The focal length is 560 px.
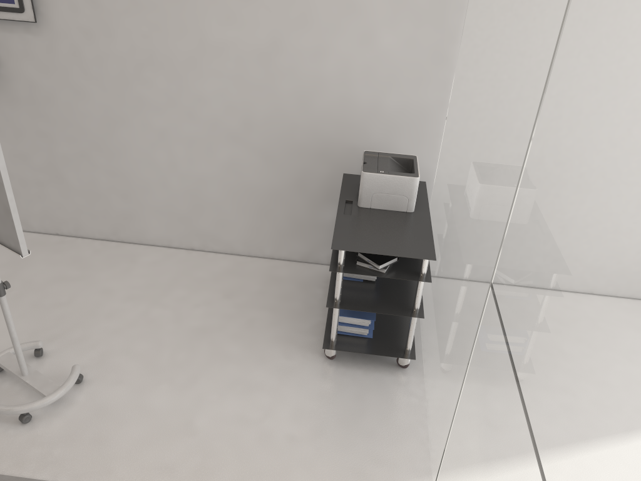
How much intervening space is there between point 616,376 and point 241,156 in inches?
128

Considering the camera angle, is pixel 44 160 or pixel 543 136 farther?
pixel 44 160

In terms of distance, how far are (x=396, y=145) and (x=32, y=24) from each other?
254 centimetres

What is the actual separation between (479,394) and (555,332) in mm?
748

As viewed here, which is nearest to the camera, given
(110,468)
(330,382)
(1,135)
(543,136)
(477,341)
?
(543,136)

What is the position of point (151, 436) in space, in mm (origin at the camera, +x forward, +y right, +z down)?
(2919, -890, 1032)

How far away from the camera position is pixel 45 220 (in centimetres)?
445

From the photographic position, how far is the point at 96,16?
3570 mm

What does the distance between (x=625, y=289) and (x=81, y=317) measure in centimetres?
342

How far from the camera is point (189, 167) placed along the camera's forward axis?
4.07 m

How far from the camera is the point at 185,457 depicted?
111 inches

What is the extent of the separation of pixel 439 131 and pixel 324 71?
2.84 feet

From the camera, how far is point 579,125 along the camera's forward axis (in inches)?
54.5

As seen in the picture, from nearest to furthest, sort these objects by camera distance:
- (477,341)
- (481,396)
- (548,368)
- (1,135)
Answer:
(548,368) → (481,396) → (477,341) → (1,135)

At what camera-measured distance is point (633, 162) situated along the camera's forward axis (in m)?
1.09

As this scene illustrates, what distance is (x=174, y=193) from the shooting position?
420 cm

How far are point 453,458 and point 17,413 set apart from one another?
7.23 feet

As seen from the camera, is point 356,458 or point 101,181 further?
point 101,181

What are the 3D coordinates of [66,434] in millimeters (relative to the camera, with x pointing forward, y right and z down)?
(2899, -1325, 1012)

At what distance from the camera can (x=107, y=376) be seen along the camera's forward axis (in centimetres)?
325

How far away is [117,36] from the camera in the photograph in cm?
362

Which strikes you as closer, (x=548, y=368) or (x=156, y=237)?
(x=548, y=368)

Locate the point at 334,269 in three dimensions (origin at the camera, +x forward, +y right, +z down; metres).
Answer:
(3.09, 0.08, 0.16)
